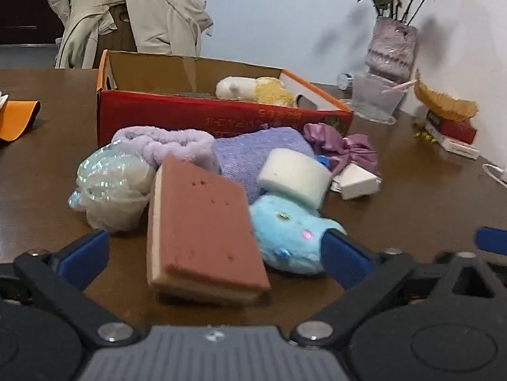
Edge to edge, how wide is the white sponge block seen at (293, 176) in millimeters? Format: JSON
Answer: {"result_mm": 37}
How long is the white sponge block seen at (293, 176), as best you can tell in millimeters? Format: JSON
Answer: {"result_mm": 57}
Depth comparison between the pink-brown sponge seen at (204, 232) and the white sponge block seen at (293, 176): which is farther? Format: JSON
Answer: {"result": "white sponge block"}
I'm trying to tell which is farther from the camera, the red cardboard box seen at (218, 113) or the light blue plush toy seen at (291, 236). Format: JSON
Answer: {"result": "red cardboard box"}
